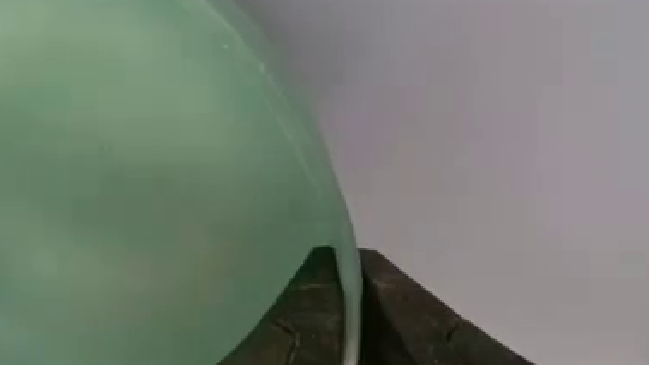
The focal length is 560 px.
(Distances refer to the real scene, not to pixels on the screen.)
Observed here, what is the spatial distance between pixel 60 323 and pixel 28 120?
0.181ft

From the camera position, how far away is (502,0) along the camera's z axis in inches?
5.76

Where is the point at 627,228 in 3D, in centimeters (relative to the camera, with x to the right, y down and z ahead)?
(9.5, 1.4, 17.8)

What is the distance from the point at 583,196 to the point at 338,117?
0.079 m

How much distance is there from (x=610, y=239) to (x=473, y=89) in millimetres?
69

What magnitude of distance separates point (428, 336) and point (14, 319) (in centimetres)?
12.2

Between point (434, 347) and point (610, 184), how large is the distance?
12.8 centimetres

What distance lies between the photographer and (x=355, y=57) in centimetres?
15.2

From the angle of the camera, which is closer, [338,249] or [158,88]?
[338,249]

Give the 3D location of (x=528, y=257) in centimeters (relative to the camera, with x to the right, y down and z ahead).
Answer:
(6.6, 2.4, 18.3)

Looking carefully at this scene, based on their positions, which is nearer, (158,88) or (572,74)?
(158,88)

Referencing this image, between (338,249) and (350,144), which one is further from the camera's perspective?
(350,144)

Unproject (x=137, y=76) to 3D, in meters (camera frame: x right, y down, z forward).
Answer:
(-0.041, -0.023, 0.120)

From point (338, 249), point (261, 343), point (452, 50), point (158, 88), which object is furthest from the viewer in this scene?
point (452, 50)

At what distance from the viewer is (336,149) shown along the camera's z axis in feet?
0.538

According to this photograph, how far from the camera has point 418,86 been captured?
15.6 centimetres

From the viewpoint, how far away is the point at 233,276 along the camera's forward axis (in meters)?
0.134

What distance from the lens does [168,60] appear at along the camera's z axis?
11.6 cm

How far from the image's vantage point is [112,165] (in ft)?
0.430

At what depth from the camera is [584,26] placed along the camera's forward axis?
15.0cm

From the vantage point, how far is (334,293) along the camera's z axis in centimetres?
8.3

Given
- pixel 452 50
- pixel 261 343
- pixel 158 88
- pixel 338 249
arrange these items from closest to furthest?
pixel 261 343 < pixel 338 249 < pixel 158 88 < pixel 452 50

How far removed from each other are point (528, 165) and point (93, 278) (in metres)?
0.127
